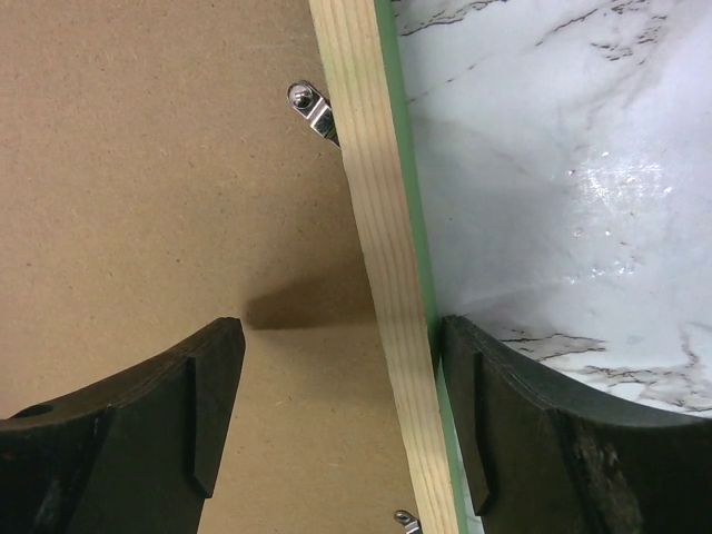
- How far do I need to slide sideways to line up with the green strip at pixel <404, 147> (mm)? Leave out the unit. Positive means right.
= 19
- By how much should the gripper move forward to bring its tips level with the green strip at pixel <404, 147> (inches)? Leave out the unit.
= 0.8
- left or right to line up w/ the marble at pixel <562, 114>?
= right
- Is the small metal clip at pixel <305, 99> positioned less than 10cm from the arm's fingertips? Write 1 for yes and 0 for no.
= 1
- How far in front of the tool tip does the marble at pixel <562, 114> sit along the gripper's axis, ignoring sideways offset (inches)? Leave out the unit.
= 0.9
